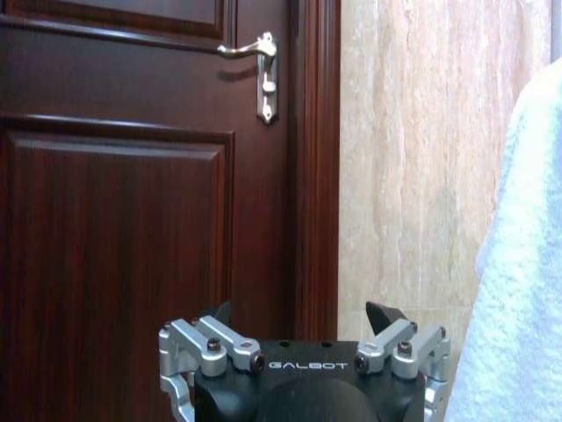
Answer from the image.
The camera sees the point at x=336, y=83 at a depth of 0.52 m.
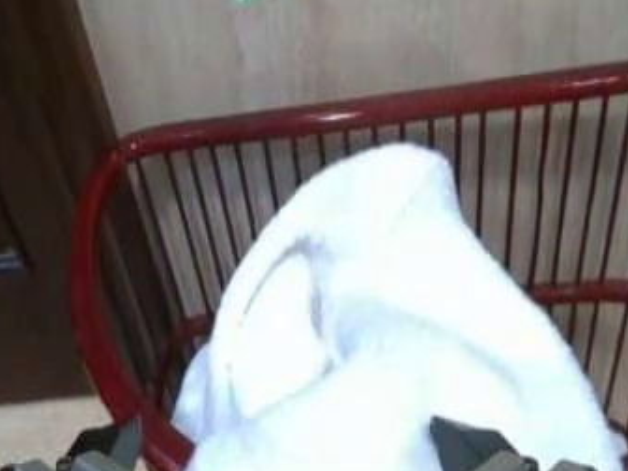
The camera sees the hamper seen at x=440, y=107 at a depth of 0.39 m.
